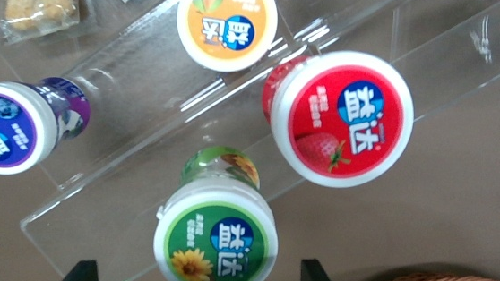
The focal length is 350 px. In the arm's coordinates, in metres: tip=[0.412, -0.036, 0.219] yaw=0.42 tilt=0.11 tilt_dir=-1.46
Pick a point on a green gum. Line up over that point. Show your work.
Green gum: pixel (216, 238)
Going straight down, the gripper lands at: (202, 263)
Error right in the image: about 0.006 m
Error up in the image: about 0.014 m
Image right, in the arm's axes = (cos(yaw), sin(yaw)) = (cos(0.42), sin(0.42)) = (0.913, 0.408)
Image up, in the arm's axes = (-sin(yaw), cos(yaw)) = (-0.408, 0.913)
Move = error right * image right + error up * image up = 0.006 * (0.913, 0.408) + 0.014 * (-0.408, 0.913) = (0.000, 0.015) m
Target = tip + move = (0.412, -0.036) + (0.000, 0.015) = (0.412, -0.021) m
Distance to move = sqrt(0.000^2 + 0.015^2) = 0.015 m
Lined up before moving (within 0.02 m)? 0.015 < 0.02, so yes
